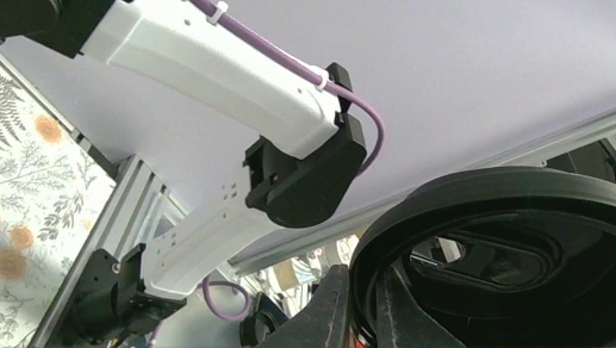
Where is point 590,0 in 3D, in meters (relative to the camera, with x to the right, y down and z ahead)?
(0.411, -0.254, 0.711)

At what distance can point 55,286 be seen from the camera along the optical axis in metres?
0.66

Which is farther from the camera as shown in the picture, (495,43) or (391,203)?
(391,203)

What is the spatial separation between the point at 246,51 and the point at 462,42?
1.603 feet

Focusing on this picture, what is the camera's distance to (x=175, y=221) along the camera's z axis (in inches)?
36.87

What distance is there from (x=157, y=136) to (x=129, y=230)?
170 mm

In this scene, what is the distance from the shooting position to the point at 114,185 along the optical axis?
838mm

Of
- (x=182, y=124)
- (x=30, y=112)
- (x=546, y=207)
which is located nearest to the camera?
(x=546, y=207)

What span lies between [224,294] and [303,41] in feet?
1.60

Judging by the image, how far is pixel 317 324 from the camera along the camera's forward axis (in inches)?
3.72

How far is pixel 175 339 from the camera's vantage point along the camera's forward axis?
800 millimetres

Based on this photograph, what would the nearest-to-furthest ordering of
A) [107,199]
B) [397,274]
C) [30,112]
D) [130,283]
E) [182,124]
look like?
1. [397,274]
2. [130,283]
3. [30,112]
4. [107,199]
5. [182,124]

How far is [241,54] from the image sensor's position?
1.205 ft

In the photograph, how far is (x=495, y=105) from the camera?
32.40 inches

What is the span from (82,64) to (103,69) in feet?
0.09

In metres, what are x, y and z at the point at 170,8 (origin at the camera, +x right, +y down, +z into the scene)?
(-0.083, -0.101, 0.334)

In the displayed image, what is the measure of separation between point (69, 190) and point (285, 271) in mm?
508

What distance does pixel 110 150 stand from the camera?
91.5cm

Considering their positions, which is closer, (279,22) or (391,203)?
(279,22)

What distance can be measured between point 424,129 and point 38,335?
0.61 metres

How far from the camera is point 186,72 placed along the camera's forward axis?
0.36 metres

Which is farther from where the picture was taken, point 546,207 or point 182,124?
point 182,124

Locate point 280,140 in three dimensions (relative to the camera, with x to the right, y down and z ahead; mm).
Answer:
(-20, -27, 420)
